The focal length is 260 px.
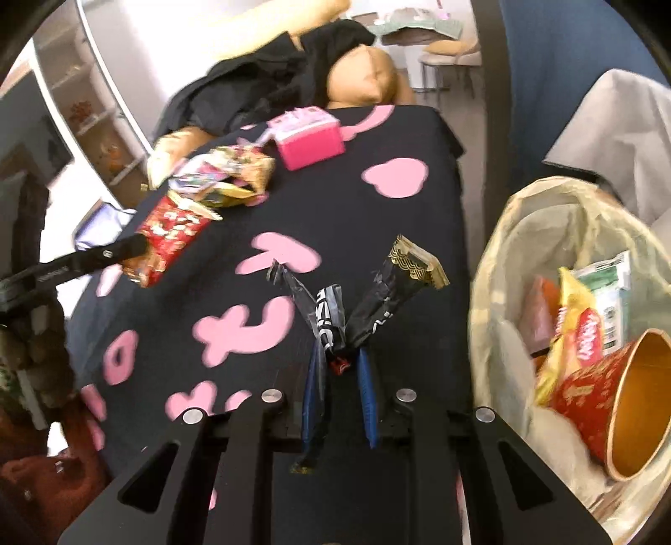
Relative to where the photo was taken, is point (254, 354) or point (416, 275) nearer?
point (416, 275)

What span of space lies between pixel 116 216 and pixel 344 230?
1830 mm

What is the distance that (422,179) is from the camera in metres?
0.23

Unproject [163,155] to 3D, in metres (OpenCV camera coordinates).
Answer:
(-0.480, -0.352, 0.543)

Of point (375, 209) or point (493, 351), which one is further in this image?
point (375, 209)

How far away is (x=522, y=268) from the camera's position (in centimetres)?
15.8

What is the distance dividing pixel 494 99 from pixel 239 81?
63.5cm

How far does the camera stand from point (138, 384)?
0.16m

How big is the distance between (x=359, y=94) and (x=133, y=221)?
50.0 cm

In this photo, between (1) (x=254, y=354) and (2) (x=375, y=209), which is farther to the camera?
(2) (x=375, y=209)

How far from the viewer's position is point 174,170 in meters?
0.45

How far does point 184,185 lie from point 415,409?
34.6cm

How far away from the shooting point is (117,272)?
0.27 meters

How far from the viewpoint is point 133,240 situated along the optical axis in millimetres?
165

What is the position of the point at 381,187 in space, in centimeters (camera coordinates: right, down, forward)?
(4.3, -8.9, 22.9)

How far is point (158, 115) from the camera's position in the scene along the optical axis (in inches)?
56.79

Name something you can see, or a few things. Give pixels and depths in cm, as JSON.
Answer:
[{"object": "black wrappers", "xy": [369, 302], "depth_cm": 10.8}, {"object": "trash bag", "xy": [495, 268], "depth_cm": 14.0}]

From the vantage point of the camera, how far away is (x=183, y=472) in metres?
0.04
